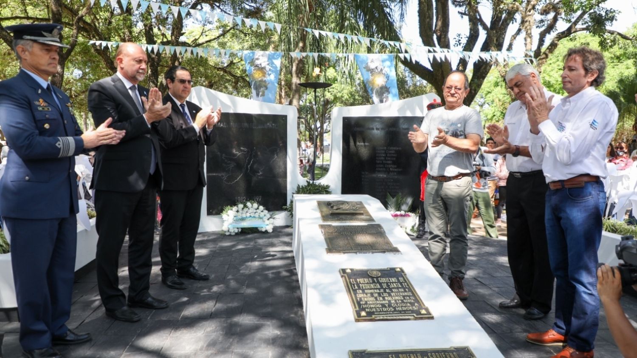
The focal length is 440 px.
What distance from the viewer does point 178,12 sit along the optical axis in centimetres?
1320

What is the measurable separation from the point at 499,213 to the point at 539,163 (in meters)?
7.03

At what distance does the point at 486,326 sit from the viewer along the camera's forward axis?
11.4ft

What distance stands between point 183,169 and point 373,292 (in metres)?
2.35

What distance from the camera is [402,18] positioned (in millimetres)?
12695

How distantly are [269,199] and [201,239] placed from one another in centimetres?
142

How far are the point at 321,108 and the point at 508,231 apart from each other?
29852 mm

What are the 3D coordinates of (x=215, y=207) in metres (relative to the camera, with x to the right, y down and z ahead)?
(-1.73, 0.47, 7.29)

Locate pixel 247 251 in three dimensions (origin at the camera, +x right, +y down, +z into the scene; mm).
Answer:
(-950, 967, 5863)

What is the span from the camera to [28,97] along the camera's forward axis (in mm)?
2762

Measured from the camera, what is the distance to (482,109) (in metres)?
31.3

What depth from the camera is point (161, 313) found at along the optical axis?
3.71 m

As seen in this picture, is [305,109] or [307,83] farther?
[305,109]

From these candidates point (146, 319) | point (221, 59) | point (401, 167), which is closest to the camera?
point (146, 319)

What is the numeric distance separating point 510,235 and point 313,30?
538 cm

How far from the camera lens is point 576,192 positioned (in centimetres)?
276

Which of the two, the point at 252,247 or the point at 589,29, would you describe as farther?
the point at 589,29

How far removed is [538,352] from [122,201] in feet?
10.6

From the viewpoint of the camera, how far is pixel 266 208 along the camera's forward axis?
24.5ft

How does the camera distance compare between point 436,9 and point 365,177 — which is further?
point 436,9

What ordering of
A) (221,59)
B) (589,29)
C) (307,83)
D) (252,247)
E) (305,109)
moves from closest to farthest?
1. (252,247)
2. (307,83)
3. (589,29)
4. (221,59)
5. (305,109)

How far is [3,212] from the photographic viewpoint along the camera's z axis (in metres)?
2.76

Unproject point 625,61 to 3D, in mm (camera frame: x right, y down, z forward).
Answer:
(16846, -6470, 23953)
